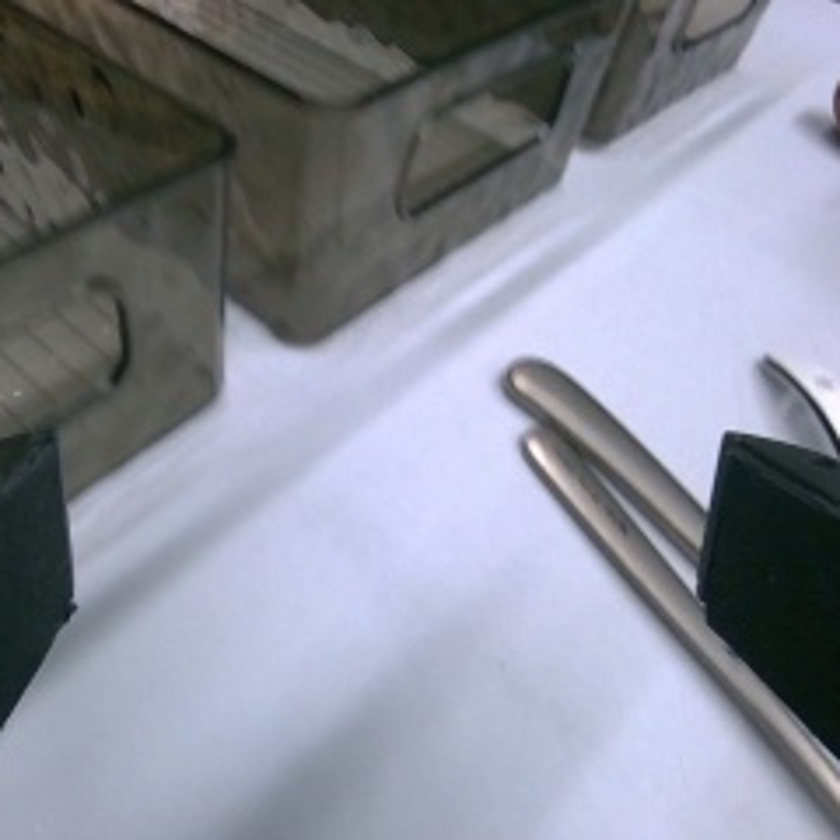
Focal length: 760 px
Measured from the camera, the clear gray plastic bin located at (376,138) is 0.182 m away.
